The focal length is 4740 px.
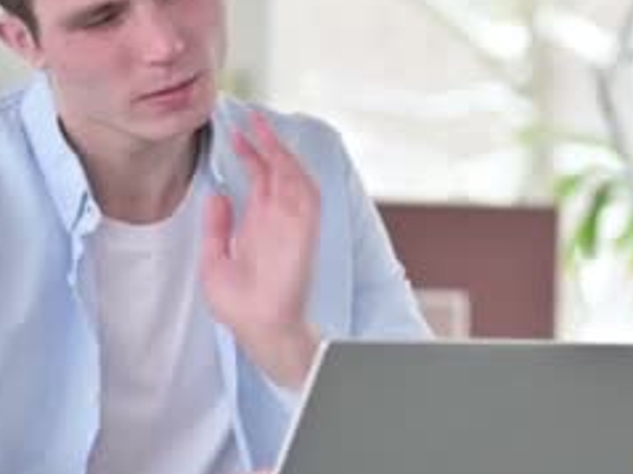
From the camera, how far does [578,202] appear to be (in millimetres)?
9022

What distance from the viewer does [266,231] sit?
3393 mm

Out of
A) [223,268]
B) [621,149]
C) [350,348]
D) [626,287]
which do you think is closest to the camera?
[350,348]

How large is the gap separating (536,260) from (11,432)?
12.9 ft

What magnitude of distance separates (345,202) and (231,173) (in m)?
0.12

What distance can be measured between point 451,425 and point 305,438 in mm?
136

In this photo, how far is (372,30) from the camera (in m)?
9.19

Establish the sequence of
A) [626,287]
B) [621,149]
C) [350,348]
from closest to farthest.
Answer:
[350,348]
[621,149]
[626,287]

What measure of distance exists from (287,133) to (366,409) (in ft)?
3.69

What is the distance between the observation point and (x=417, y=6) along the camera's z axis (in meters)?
9.20

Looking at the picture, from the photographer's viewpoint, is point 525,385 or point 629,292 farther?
point 629,292

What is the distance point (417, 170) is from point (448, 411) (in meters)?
6.38

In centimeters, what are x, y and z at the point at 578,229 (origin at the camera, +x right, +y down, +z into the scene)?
(46, -1, 840)

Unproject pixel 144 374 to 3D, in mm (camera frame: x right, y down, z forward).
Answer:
(-132, 106, 3646)

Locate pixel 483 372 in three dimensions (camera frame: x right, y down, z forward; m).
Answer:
(0.10, 0.08, 2.80)

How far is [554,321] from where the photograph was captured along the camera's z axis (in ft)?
24.5

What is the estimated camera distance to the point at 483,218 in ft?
24.1

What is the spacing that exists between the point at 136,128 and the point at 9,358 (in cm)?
20

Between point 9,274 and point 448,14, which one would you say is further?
point 448,14

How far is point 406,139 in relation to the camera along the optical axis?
916 centimetres

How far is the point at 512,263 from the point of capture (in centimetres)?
739

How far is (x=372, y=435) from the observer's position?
108 inches

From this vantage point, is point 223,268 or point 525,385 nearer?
point 525,385
